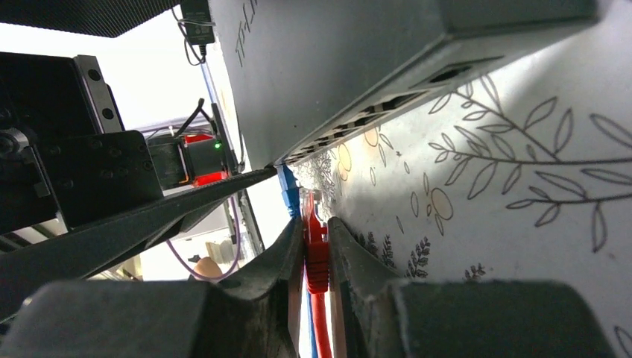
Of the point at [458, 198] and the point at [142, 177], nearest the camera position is the point at [458, 198].
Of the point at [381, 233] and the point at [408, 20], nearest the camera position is the point at [408, 20].
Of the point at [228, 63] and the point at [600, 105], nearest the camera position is the point at [600, 105].
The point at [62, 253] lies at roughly 4.5 inches from the camera.
